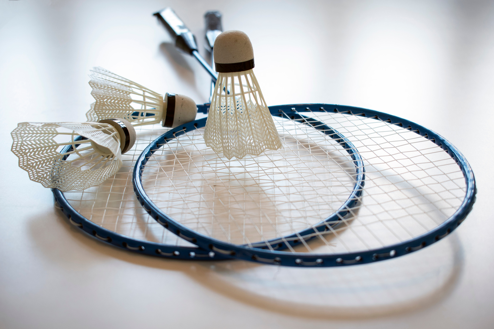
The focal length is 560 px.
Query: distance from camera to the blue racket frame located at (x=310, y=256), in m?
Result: 0.287 m
